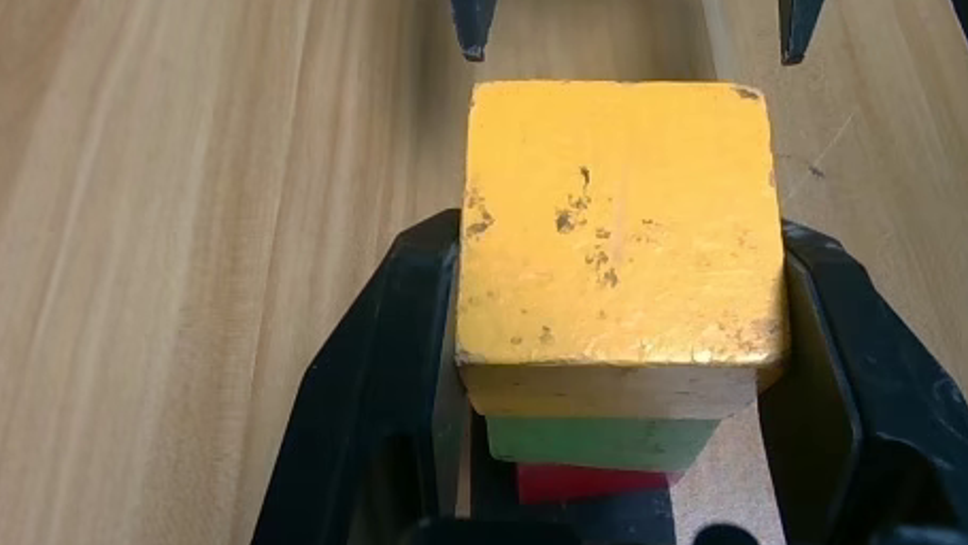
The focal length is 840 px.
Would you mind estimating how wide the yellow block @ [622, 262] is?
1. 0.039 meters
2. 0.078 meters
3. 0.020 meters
1
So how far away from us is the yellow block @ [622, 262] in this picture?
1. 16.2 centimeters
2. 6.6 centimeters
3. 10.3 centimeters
3
